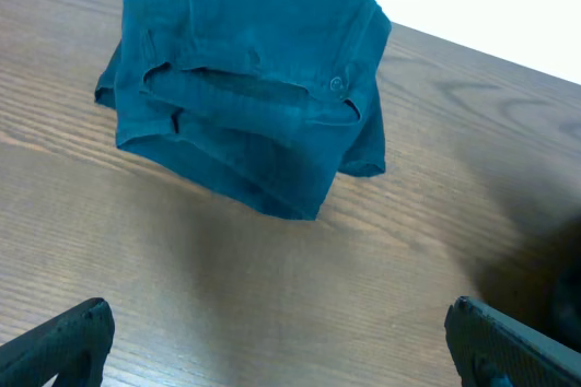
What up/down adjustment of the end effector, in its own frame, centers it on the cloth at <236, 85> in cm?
I'd say 1.0 centimeters up.

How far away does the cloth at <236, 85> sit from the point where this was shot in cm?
Approximately 35.9 centimeters.

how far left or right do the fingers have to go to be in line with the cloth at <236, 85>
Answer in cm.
Roughly 4.6 centimeters left for the cloth at <236, 85>.

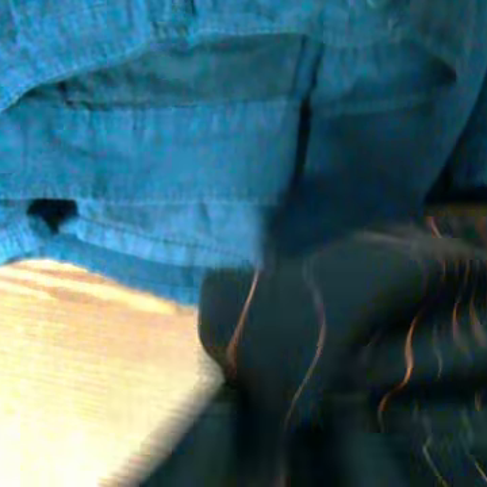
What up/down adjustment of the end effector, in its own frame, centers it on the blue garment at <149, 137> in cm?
I'd say 3.1 centimeters up.

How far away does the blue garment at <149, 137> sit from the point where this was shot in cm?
Approximately 18.5 centimeters.

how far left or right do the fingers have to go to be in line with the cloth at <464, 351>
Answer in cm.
Roughly 7.5 centimeters right for the cloth at <464, 351>.

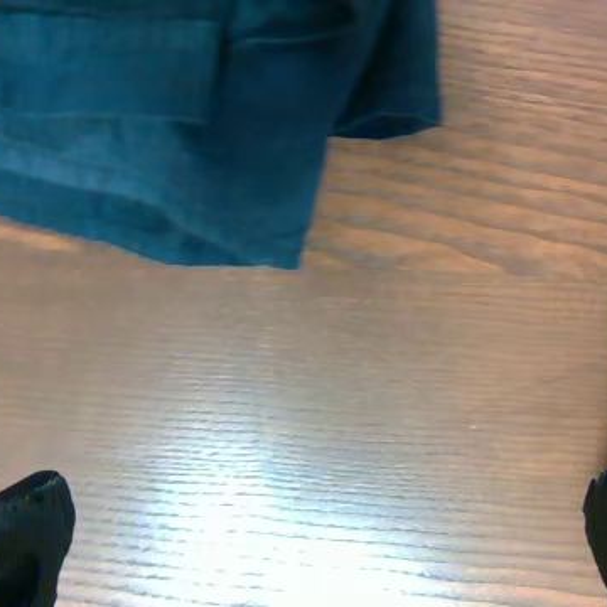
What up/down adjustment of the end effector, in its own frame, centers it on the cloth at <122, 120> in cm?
I'd say 3.9 centimeters up.

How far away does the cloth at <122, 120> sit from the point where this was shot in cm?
Approximately 24.3 centimeters.

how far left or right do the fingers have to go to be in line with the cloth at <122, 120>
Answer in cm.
Roughly 9.3 centimeters left for the cloth at <122, 120>.

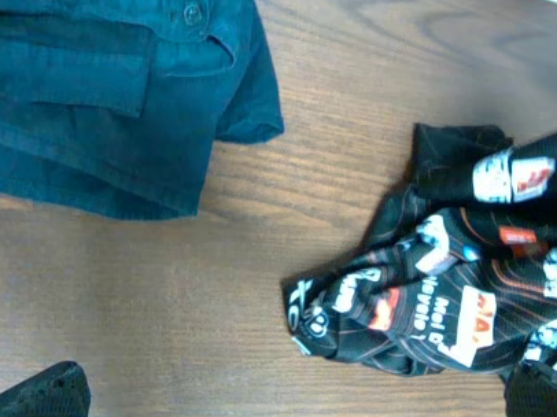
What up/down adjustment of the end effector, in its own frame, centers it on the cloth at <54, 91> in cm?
I'd say 2.7 centimeters up.

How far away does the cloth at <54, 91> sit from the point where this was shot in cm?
Approximately 27.9 centimeters.

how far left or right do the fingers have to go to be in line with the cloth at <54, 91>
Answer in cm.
Roughly 15.5 centimeters left for the cloth at <54, 91>.

